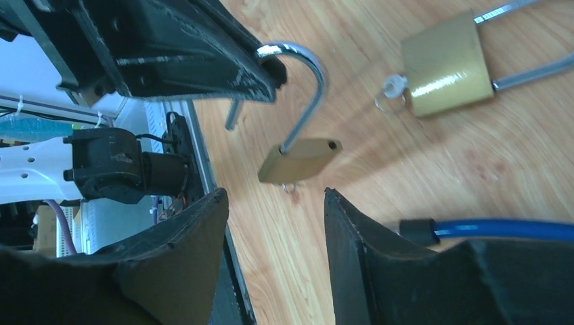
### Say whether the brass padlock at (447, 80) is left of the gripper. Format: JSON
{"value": false}

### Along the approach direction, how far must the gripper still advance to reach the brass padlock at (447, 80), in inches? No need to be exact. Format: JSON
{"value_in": 4}

